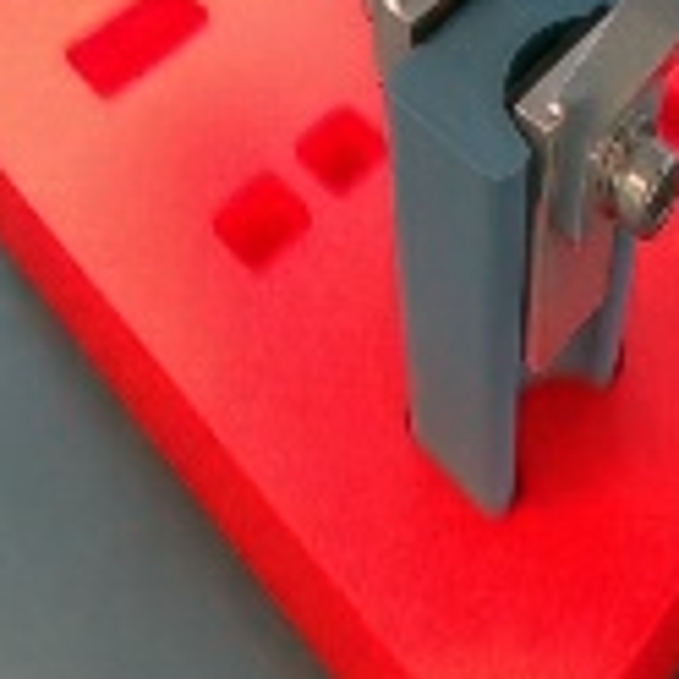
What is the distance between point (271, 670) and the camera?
0.20 meters

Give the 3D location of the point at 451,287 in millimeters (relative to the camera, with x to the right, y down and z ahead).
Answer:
(18, -6, 135)

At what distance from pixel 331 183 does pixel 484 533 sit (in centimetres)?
9.4

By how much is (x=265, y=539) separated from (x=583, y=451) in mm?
69

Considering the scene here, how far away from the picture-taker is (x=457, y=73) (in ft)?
0.41

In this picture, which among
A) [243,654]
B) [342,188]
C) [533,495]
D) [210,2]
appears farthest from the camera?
[210,2]

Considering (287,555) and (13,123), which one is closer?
(287,555)

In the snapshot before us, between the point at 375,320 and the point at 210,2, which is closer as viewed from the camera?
the point at 375,320

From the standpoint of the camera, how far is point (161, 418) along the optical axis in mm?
212

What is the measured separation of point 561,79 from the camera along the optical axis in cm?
11.5

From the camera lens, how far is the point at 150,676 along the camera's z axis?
203 millimetres

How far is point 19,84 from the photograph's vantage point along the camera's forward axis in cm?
24.0

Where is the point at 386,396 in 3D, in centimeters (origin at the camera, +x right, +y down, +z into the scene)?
(1.0, 0.9, 17.2)

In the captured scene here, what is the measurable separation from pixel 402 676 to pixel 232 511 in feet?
0.21

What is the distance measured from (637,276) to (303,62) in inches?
3.88

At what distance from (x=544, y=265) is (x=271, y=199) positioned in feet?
0.31

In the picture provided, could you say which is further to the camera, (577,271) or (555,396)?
(555,396)

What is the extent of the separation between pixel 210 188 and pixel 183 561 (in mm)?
69

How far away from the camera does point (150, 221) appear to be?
0.678 feet

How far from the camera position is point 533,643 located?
0.465ft

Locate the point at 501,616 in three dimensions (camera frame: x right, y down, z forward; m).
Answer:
(0.028, 0.036, 0.145)

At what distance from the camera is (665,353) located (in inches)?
6.62

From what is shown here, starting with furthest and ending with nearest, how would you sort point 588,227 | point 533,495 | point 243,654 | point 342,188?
1. point 342,188
2. point 243,654
3. point 533,495
4. point 588,227
